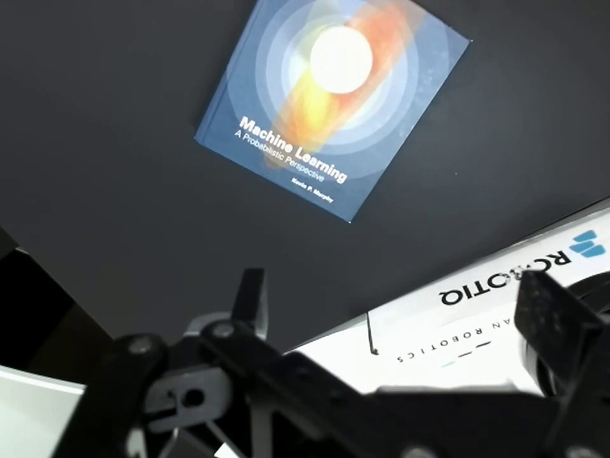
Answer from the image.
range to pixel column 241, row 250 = 64.0 centimeters
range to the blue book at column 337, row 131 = 51.9 centimeters
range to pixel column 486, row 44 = 51.8 centimeters
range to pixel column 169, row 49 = 52.5 centimeters
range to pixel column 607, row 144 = 56.7 centimeters
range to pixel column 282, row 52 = 48.5 centimeters
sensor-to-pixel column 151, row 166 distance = 58.6 centimeters
